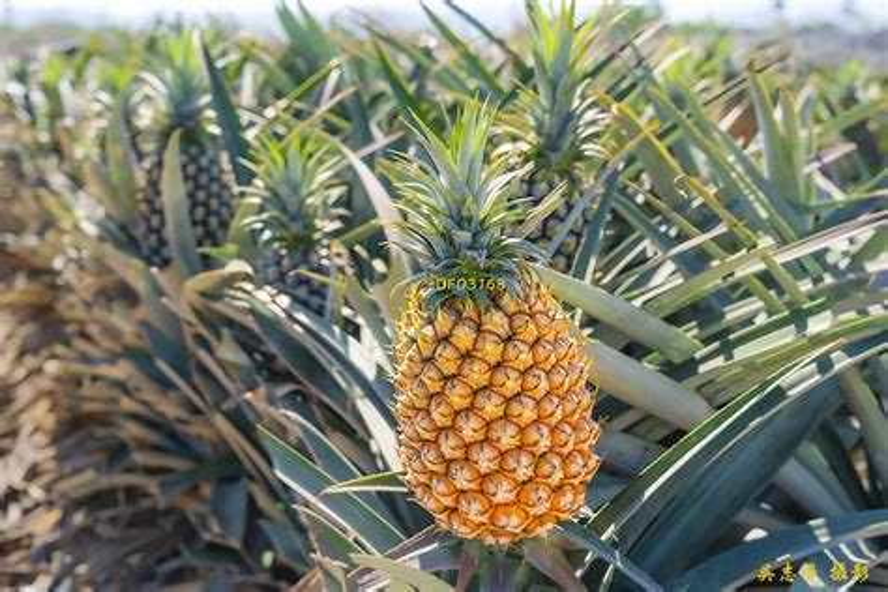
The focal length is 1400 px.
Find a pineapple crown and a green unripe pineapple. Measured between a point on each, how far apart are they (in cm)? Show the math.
Pineapple crown: at (463, 212), depth ≈ 95.9 cm
Green unripe pineapple: at (195, 154), depth ≈ 165.2 cm
Offset across the image ≈ 32.4 cm
Depth offset = 165.2 - 95.9 = 69.3 cm
Total distance = √(offset across the image² + depth offset²) = √(32.4² + 69.3²) = 76.5 cm
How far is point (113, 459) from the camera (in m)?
1.756
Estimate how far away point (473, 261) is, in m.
0.950
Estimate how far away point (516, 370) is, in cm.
92.6
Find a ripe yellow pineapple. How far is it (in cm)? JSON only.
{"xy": [484, 356], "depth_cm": 92.3}
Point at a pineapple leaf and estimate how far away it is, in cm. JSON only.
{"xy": [622, 315], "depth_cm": 109.2}
